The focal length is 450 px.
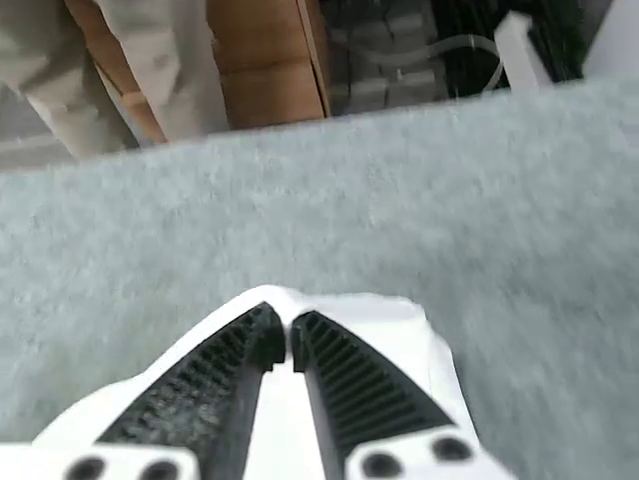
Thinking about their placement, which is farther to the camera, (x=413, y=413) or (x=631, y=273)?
(x=631, y=273)

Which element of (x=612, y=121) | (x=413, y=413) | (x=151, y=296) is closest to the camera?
(x=413, y=413)

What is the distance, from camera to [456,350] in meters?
0.253

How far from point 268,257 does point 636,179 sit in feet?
0.744

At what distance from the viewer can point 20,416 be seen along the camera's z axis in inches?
12.14

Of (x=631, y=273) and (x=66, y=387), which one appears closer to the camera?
(x=631, y=273)

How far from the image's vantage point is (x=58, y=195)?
371 millimetres

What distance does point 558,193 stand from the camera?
0.268 m

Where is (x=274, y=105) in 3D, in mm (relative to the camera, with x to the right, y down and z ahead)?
(-92, -299, 1057)

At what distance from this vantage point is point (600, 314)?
0.241 metres

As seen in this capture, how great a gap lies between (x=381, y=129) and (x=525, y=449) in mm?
208

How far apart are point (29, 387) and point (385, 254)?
0.857ft

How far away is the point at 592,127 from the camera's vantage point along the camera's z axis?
0.277 meters

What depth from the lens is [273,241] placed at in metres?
0.313

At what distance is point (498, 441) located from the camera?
0.763ft

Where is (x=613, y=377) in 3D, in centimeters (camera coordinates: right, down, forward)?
(15.1, 7.2, 22.9)

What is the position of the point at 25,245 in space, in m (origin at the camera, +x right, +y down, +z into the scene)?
(-0.229, 0.009, 0.362)

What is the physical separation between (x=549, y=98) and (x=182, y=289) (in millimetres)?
274

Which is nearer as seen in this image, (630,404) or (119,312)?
(630,404)

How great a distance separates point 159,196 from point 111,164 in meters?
0.058

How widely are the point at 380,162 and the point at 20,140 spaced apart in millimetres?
1452

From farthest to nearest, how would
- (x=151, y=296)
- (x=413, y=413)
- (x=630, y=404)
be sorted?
(x=151, y=296)
(x=630, y=404)
(x=413, y=413)

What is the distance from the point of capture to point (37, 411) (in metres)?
0.307
